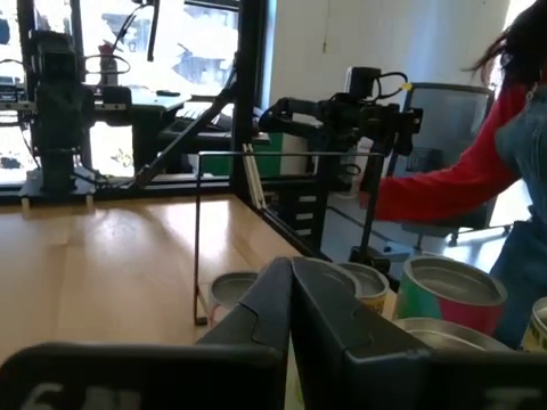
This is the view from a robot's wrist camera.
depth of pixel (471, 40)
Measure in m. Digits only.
3.138
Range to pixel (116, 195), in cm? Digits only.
71.6
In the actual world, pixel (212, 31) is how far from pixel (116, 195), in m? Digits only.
2.874
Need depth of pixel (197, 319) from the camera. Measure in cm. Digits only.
38.6
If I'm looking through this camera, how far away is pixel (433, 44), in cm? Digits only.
311.6
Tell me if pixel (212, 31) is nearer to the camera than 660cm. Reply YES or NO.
YES
